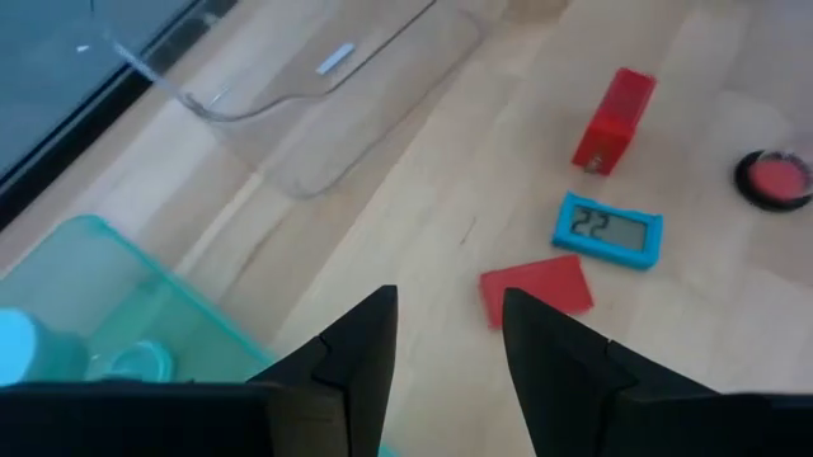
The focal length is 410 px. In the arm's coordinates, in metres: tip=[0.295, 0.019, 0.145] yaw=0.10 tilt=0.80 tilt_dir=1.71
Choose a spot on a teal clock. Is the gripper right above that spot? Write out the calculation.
Teal clock: at (614, 234)
Spot straight below the gripper: (439, 375)
Gap right in the image: about 0.115 m
Gap up in the image: about 0.083 m
Image right, in the arm's axes = (cos(yaw), sin(yaw)) = (cos(0.10), sin(0.10)) = (0.995, 0.100)
Image up, in the arm's axes = (-sin(yaw), cos(yaw)) = (-0.100, 0.995)
Move = gap right * image right + gap up * image up = 0.115 * (0.995, 0.100) + 0.083 * (-0.100, 0.995) = (0.106, 0.094) m
Target = tip + move = (0.295, 0.019) + (0.106, 0.094) = (0.401, 0.113) m
Distance to move = sqrt(0.106^2 + 0.094^2) = 0.142 m
Lined up (within 0.02 m)? 0.142 >= 0.02, so no
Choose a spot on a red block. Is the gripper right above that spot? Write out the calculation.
Red block: at (611, 127)
Spot straight below the gripper: (439, 375)
Gap right in the image: about 0.114 m
Gap up in the image: about 0.141 m
Image right, in the arm's axes = (cos(yaw), sin(yaw)) = (cos(0.10), sin(0.10)) = (0.995, 0.100)
Image up, in the arm's axes = (-sin(yaw), cos(yaw)) = (-0.100, 0.995)
Move = gap right * image right + gap up * image up = 0.114 * (0.995, 0.100) + 0.141 * (-0.100, 0.995) = (0.099, 0.152) m
Target = tip + move = (0.295, 0.019) + (0.099, 0.152) = (0.394, 0.171) m
Distance to move = sqrt(0.099^2 + 0.152^2) = 0.181 m
Lined up (within 0.02 m)? 0.181 >= 0.02, so no
